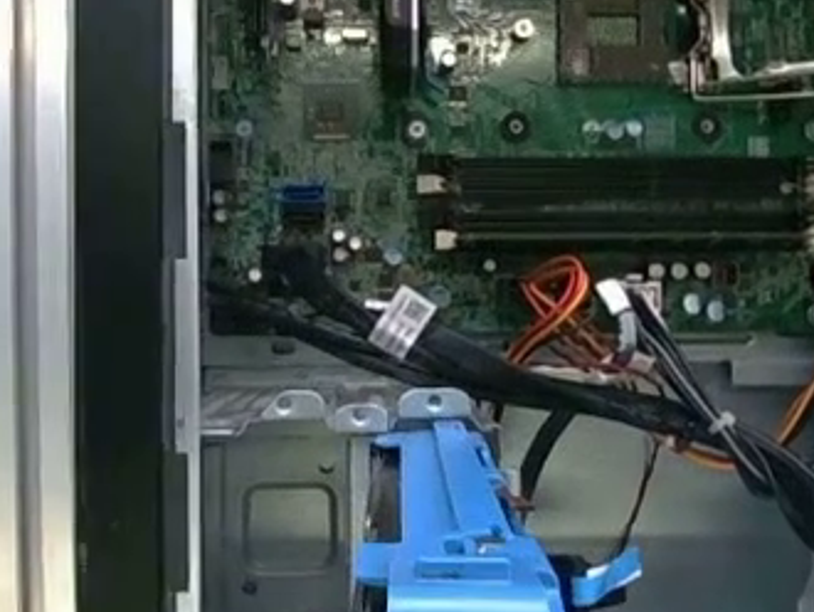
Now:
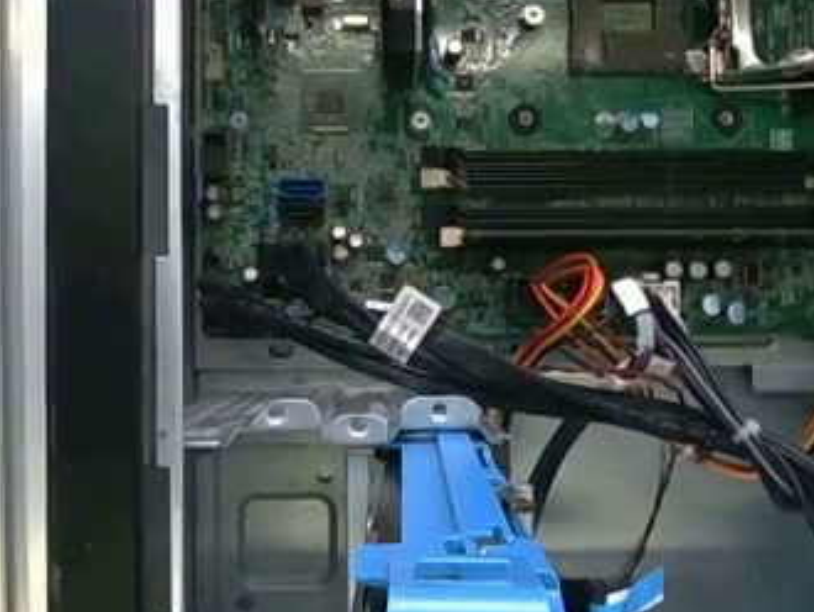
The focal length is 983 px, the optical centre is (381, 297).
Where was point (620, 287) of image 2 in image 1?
[604, 287]
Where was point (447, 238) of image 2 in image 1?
[442, 240]
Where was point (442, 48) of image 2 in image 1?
[437, 60]
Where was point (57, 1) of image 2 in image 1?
[84, 27]
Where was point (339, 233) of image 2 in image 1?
[338, 236]
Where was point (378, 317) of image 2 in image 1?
[376, 315]
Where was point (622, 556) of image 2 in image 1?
[609, 543]
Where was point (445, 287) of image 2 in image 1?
[439, 287]
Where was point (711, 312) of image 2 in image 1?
[692, 310]
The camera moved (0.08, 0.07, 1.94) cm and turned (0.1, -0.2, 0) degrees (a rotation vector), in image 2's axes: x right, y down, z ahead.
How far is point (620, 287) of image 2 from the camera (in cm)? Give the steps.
In image 1: (604, 287)
Lens distortion: small
Without the rotation = (604, 287) rotated by (-0.1, 0.2, 0) degrees = (608, 289)
Parallax in x = 608 - 620 = -12 px
Pixels from centre = 608 - 381 = 227 px
Depth = (focal length * move right - pixels from centre * move ahead) / parallax = (983 * 0.08 - 227 * 1.94) / (-12) = (78.64 - 440.38) / (-12) = -361.74 / (-12) = 30.1 cm
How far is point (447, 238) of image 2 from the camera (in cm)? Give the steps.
In image 1: (442, 240)
Lens distortion: small
Without the rotation = (442, 240) rotated by (-0.1, 0.2, 0) degrees = (445, 242)
Parallax in y = 242 - 238 = 4 px, too small to triangulate
Depth by eye: about 33.9 cm
